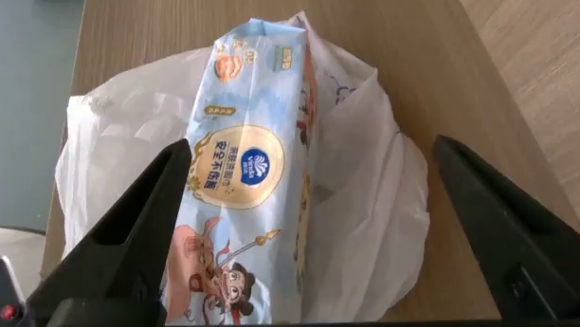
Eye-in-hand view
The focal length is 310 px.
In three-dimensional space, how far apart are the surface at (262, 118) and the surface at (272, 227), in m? about 0.070m
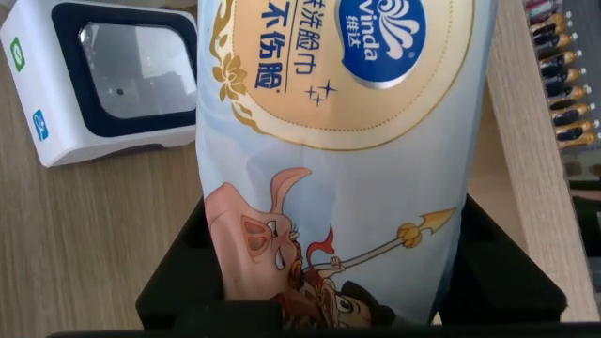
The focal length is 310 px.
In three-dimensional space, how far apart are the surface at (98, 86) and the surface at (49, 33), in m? about 0.038m
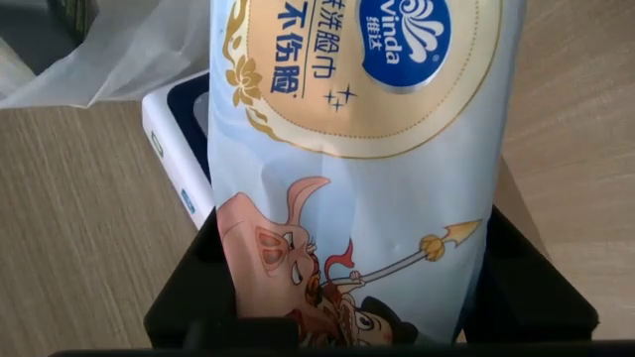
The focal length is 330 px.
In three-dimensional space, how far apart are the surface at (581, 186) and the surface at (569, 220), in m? about 0.043m
